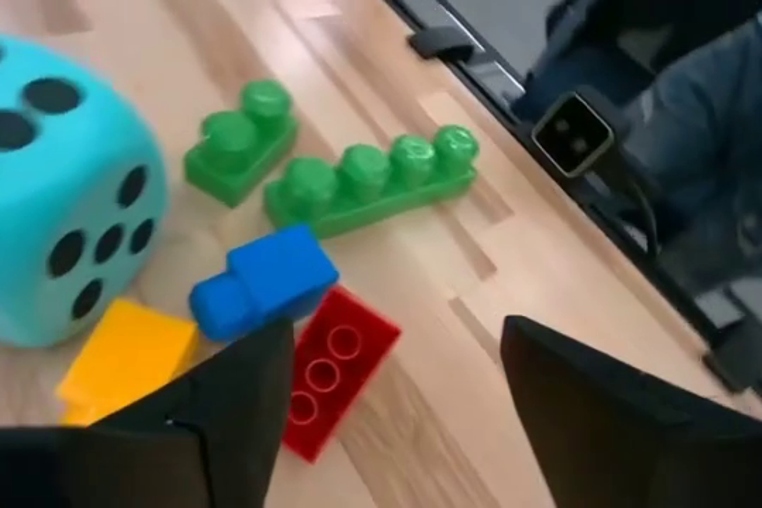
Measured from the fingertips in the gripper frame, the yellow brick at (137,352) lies 89 mm left, 30 mm down and 41 mm forward.
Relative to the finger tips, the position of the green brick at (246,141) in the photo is higher.
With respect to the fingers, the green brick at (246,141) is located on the left.
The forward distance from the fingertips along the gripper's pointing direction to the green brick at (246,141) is 126 mm.
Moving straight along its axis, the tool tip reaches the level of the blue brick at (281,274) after 80 mm.
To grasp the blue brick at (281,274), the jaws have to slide left.
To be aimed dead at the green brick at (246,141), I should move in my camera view up.
